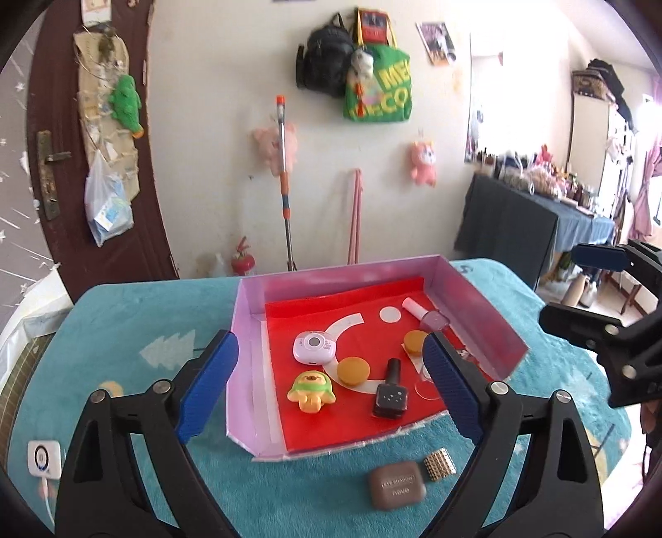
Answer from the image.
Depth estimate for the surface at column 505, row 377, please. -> About 23 cm
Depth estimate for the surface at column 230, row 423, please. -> About 16 cm
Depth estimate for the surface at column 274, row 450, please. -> About 20 cm
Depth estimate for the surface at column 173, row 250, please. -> About 127 cm
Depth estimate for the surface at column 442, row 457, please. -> About 17 cm
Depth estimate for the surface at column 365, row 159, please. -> About 121 cm
